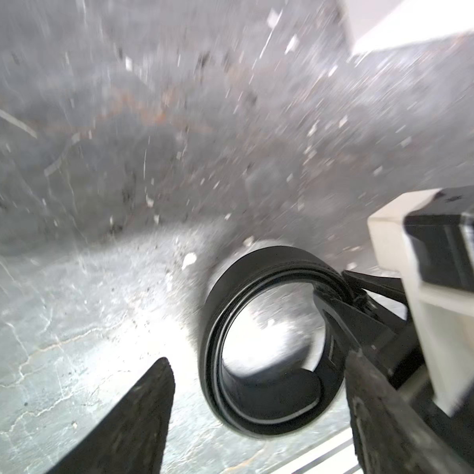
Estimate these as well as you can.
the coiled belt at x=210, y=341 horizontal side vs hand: Left.
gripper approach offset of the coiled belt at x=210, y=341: 0.056 m.
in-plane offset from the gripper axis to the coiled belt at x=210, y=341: Left by 0.031 m and down by 0.045 m.
